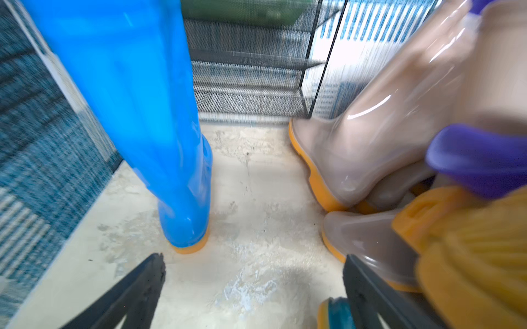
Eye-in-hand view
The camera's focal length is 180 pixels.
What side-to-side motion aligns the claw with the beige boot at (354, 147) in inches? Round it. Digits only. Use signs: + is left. -6
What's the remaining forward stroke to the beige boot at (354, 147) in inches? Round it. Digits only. 7
